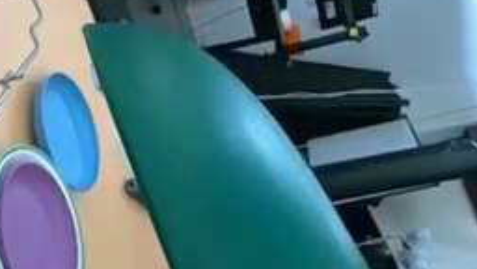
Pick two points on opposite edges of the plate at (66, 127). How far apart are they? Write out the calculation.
Real span ~ 19.2 cm
Opposite edges: (49, 74), (82, 191)
Span in the image = sqrt((82 - 49)**2 + (191 - 74)**2) = 122 px
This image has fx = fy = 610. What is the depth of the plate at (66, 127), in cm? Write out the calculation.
Depth = focal length * real span / span in the image = 610 * 19.2 / 122 = 96.0 cm
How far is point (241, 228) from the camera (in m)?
0.086
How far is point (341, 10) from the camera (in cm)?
334.4
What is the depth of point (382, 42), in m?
3.943
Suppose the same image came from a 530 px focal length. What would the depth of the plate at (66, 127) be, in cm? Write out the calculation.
Depth = focal length * real span / span in the image = 530 * 19.2 / 122 = 83.4 cm
